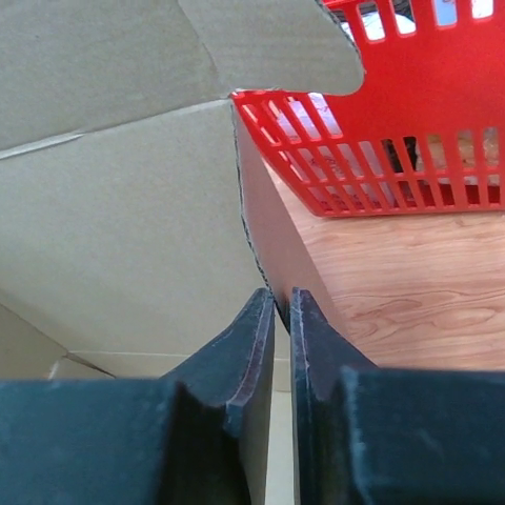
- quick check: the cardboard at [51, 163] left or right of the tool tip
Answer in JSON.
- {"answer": "left"}
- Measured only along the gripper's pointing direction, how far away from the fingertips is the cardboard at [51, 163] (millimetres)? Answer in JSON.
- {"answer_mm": 68}
